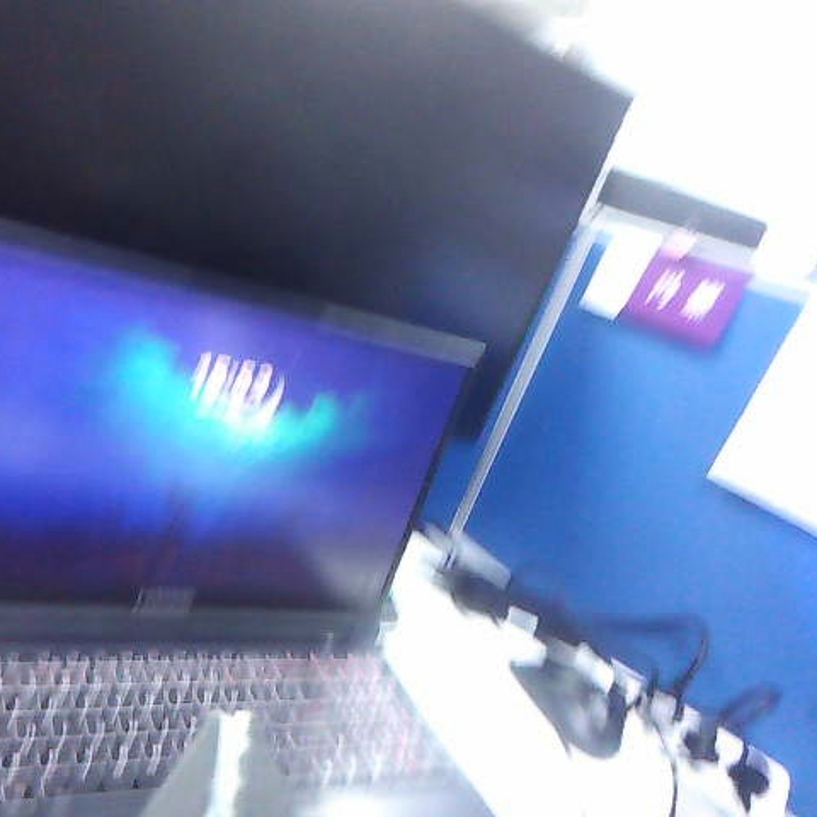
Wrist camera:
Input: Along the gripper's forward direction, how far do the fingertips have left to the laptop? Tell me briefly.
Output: Close to 32.9 centimeters.
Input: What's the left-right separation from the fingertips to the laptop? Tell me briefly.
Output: Probably 8.8 centimeters to the left.
